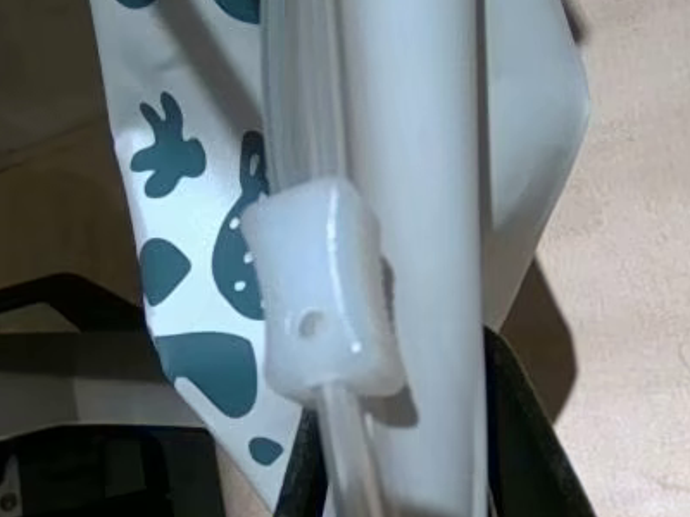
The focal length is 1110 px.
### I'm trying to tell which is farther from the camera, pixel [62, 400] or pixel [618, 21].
pixel [62, 400]

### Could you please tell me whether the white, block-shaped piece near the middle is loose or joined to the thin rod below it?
It is joined to the thin rod below it.

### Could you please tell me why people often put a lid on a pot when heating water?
A lid keeps heat and steam in, so the water boils sooner.

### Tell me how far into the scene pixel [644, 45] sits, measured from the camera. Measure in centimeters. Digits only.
24.7

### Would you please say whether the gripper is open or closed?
The gripper is open, with its dark fingers apart and white parts between them.

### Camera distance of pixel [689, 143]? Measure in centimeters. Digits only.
23.5

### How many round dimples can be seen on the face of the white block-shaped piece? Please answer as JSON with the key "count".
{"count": 1}

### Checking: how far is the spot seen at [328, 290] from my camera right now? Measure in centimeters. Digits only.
6.8

